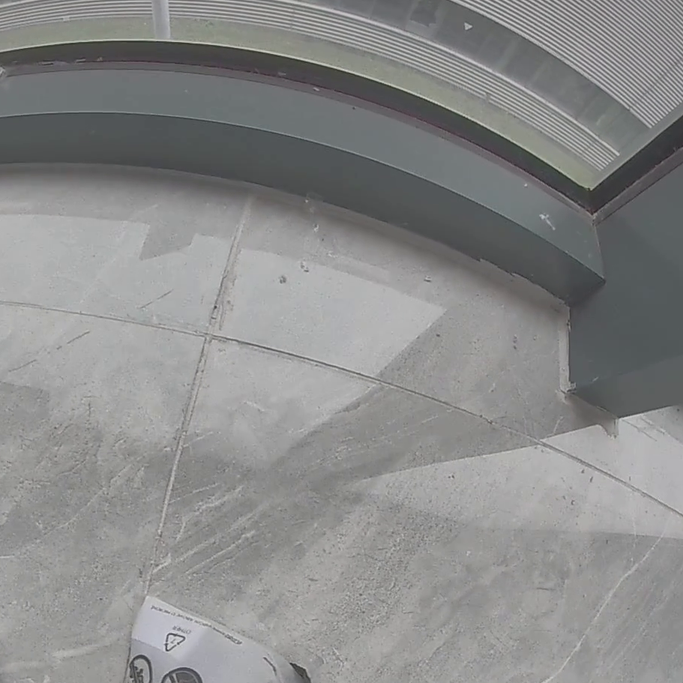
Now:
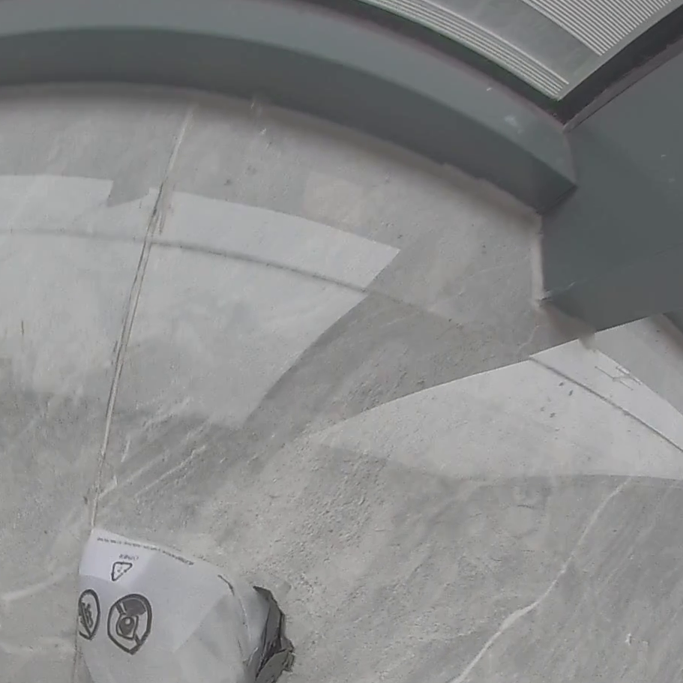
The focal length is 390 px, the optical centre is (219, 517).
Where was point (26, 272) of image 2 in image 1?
[94, 355]
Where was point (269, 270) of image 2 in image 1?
[319, 368]
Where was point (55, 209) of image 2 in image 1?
[123, 295]
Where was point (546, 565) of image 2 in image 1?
[561, 643]
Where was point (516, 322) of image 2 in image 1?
[542, 415]
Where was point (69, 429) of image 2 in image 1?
[129, 507]
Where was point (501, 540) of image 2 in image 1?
[519, 621]
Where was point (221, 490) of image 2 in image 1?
[265, 572]
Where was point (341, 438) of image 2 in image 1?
[376, 527]
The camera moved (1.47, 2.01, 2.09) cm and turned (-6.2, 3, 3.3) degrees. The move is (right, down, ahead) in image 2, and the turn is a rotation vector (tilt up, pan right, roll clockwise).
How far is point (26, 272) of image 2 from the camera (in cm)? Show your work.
In image 1: (94, 355)
Lens distortion: too large to triangulate
Depth ~ 17.8 cm
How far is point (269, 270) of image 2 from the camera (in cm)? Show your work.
In image 1: (319, 368)
Lens distortion: too large to triangulate
Depth ~ 18.9 cm
